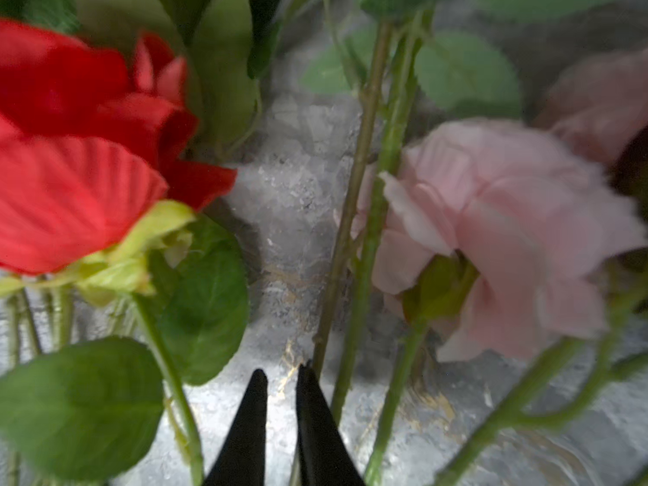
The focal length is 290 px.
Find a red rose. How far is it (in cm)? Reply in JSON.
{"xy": [34, 146], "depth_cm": 5.4}
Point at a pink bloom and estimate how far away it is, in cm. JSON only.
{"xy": [491, 193], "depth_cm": 7.0}
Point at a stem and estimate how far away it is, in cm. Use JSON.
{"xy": [143, 317], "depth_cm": 8.9}
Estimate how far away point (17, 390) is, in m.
0.07
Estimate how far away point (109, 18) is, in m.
0.08
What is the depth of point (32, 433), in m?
0.07
